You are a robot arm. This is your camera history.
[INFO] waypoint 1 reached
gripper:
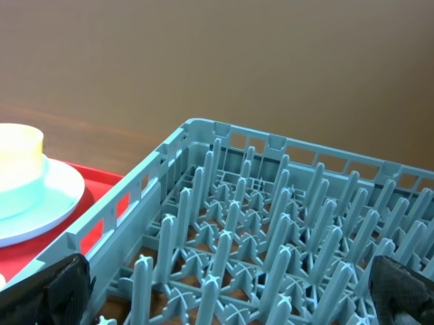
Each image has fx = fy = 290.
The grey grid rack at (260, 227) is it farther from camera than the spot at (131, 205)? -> Yes.
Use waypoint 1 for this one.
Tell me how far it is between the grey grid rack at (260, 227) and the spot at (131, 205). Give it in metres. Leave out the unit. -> 0.17
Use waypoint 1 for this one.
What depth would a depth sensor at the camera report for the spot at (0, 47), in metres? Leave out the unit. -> 0.64
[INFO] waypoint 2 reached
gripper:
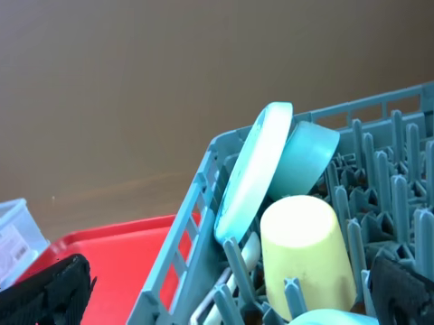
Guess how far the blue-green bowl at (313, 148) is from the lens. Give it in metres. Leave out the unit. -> 0.31
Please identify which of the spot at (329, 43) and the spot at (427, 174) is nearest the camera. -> spot at (427, 174)
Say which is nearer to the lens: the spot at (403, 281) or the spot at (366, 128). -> spot at (403, 281)
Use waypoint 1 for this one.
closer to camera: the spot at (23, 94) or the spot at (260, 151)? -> spot at (260, 151)
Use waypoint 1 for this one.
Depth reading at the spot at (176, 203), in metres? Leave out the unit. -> 0.42
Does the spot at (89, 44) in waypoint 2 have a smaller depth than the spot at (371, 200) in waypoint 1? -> No.
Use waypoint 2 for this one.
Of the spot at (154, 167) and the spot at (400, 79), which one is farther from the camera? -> spot at (154, 167)
